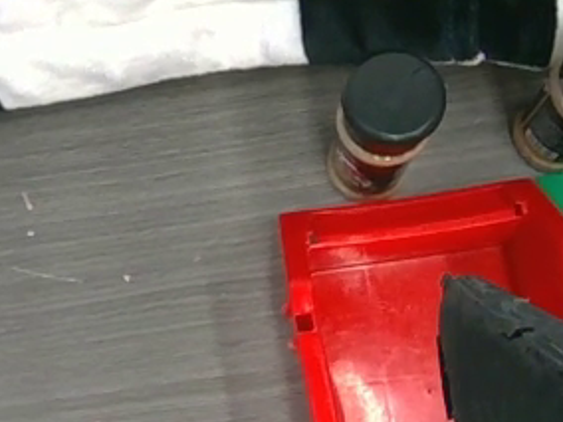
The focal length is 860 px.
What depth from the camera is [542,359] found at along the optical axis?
108 millimetres

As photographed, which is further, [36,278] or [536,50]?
[36,278]

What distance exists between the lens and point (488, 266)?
430mm

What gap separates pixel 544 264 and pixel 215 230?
157 millimetres

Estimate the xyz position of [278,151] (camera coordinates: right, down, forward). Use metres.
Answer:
(-0.003, -0.031, 0.445)

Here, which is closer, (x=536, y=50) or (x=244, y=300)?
(x=536, y=50)

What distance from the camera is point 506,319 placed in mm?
122

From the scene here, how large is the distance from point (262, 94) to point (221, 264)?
0.304 ft

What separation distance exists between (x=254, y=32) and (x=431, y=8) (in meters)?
0.076

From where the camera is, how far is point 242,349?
1.389ft

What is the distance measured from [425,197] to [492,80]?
3.53 inches

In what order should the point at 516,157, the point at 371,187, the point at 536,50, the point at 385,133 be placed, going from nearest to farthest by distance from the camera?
the point at 385,133
the point at 536,50
the point at 371,187
the point at 516,157

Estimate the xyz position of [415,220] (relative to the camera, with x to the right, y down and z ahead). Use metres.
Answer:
(0.059, 0.004, 0.397)

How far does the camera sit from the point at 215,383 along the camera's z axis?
1.378 ft

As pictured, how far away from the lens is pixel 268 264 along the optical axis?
43.2cm

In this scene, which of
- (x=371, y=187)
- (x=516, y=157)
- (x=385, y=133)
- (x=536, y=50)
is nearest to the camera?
(x=385, y=133)

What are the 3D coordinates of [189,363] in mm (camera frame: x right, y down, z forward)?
(-46, 75, 422)

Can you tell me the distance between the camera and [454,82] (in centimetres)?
45.5

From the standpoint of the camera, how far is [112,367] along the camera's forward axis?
0.420m

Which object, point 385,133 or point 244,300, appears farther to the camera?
point 244,300

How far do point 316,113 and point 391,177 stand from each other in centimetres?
7.0

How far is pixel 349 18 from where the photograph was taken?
37.3 centimetres

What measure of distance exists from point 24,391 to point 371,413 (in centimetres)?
16.9
